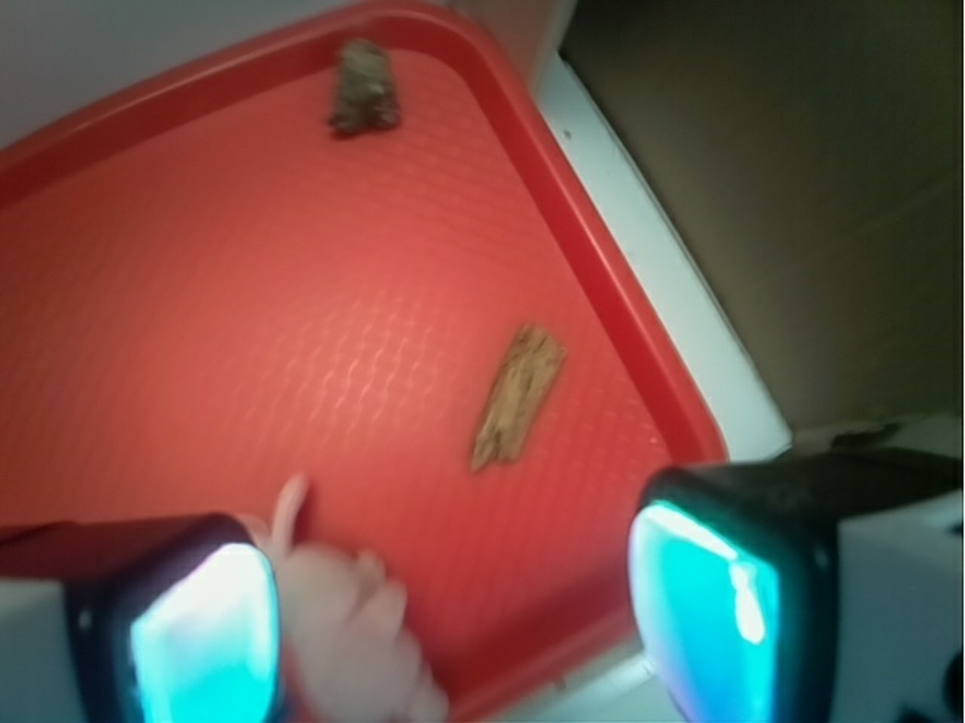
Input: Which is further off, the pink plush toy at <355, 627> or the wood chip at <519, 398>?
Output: wood chip
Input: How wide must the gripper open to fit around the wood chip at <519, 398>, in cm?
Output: 2.3
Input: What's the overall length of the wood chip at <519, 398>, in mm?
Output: 68
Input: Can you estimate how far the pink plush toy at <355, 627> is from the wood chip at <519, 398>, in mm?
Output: 113
